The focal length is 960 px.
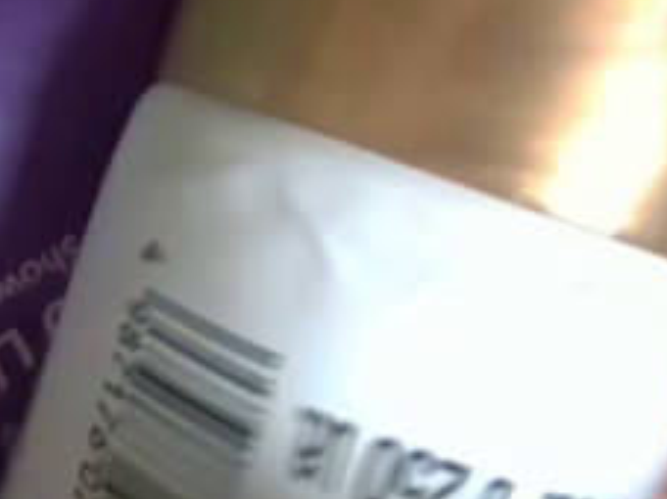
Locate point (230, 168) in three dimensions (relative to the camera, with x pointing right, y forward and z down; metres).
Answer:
(-0.007, 0.064, -0.005)

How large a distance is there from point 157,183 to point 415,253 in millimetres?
19

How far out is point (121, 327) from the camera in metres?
0.066

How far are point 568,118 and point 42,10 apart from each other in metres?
0.046

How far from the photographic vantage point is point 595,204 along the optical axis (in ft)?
0.206

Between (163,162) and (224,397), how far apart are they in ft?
0.056

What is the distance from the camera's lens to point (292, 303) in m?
0.061

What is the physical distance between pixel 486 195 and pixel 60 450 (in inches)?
1.38

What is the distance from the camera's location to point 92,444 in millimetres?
66

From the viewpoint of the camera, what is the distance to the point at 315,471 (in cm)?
6.1

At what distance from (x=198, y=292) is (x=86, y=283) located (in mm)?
12

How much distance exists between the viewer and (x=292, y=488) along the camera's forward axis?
6.1 centimetres

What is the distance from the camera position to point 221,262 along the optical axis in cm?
6.3

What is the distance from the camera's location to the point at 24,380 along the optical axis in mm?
81

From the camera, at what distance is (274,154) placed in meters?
0.063

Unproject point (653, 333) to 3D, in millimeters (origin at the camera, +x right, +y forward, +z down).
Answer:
(20, 66, 5)

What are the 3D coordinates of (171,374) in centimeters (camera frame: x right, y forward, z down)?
(-1.1, 6.3, 0.8)

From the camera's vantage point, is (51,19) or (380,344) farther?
(51,19)
